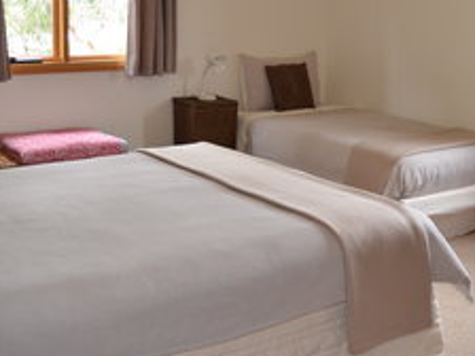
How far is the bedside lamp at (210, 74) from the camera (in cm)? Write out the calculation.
Opposite edges: (216, 54), (205, 100)
True size ≈ 33.0 cm
Apparent size = √((216 − 205)² + (100 − 54)²) = 47 px
Focal length ≈ 760 px
Distance from the camera = focal length × true size ÷ apparent size = 760 × 33.0 ÷ 47 = 533.6 cm
